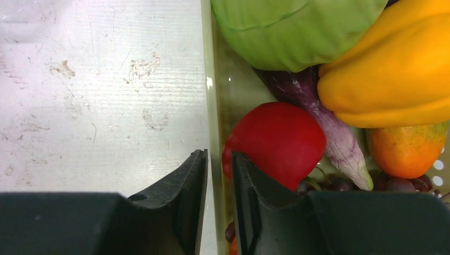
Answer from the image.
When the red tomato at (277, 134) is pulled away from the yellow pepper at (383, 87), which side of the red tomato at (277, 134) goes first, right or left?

Left.

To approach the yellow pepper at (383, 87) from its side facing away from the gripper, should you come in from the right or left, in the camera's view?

Right.

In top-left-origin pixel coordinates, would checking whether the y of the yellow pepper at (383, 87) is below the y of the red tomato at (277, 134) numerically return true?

Yes.

